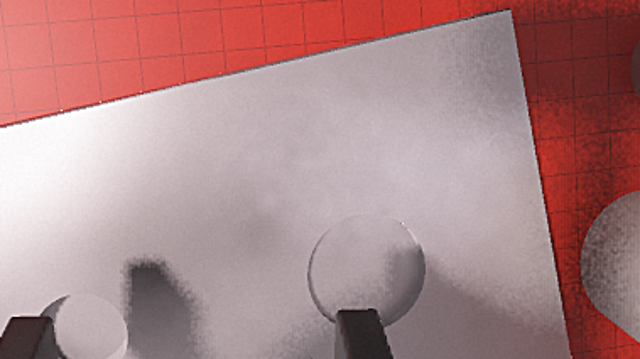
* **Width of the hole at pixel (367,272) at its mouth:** 0.040 m
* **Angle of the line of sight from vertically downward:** 16°
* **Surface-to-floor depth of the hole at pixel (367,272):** 0.005 m
